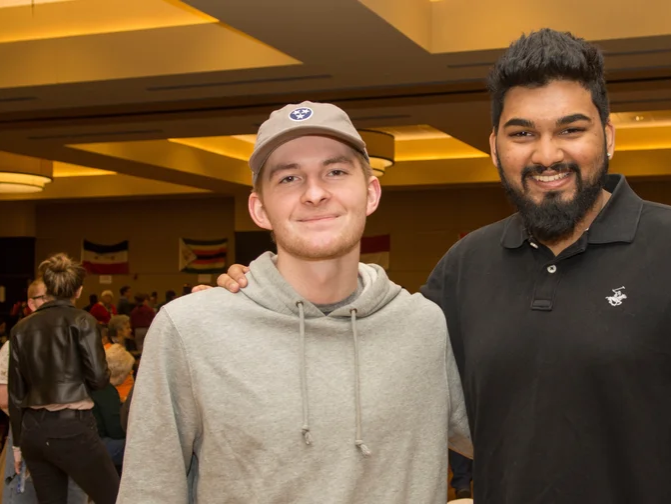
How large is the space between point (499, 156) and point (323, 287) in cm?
49

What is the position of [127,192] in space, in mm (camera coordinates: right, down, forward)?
(-4140, -1181, 16614)

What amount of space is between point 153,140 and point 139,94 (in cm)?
363

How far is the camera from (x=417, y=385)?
1703 mm

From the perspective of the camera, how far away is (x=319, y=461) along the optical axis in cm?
158

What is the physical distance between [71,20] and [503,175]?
6693mm

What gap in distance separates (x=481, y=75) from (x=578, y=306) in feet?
19.4

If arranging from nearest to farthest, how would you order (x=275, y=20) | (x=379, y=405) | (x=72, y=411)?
(x=379, y=405)
(x=72, y=411)
(x=275, y=20)

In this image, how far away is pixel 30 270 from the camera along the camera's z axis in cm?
1894

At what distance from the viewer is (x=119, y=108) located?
863 centimetres

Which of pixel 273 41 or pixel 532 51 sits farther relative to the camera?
pixel 273 41

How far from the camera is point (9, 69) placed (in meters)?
7.64

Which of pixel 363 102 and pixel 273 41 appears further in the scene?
pixel 363 102

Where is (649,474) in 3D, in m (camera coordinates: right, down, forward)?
(0.62, 0.44, 1.65)

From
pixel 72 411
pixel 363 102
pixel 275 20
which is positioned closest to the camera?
pixel 72 411

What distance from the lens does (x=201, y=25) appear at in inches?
280

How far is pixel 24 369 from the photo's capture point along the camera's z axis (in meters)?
4.59

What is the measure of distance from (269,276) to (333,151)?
0.94ft

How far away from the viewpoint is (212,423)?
1.58 meters

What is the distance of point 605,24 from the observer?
6.05 meters

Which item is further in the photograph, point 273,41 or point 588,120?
point 273,41

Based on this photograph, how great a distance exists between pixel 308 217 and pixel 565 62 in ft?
2.06

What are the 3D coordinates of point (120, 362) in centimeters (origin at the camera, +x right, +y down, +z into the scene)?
(-140, 72, 544)
